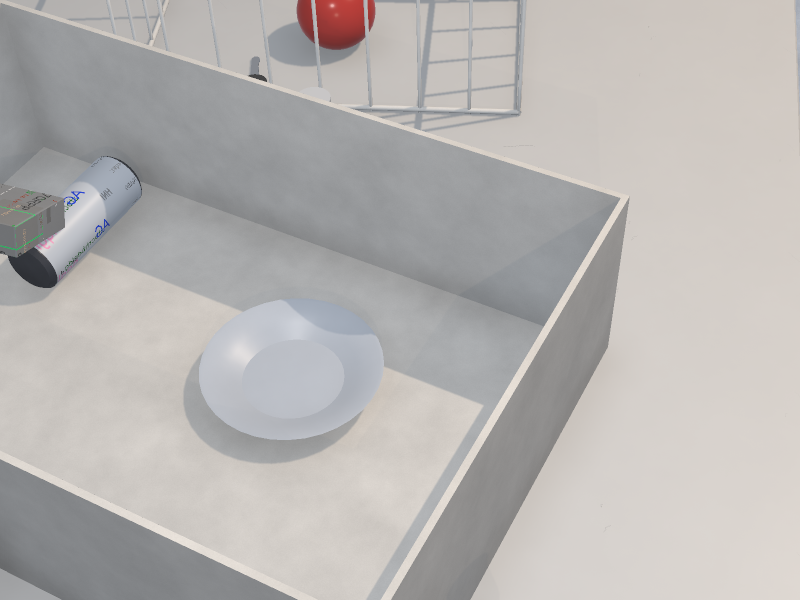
**Question:** Camera distance of the can @ (82,220)? Round it.
**Answer:** around 111 centimetres

**Question:** Depth estimate for the surface at (189,118), please. Round it.
**Answer:** around 111 centimetres

**Question:** Of the two, the surface at (111,131) and the surface at (231,462), which one is farther back?
**Answer:** the surface at (111,131)

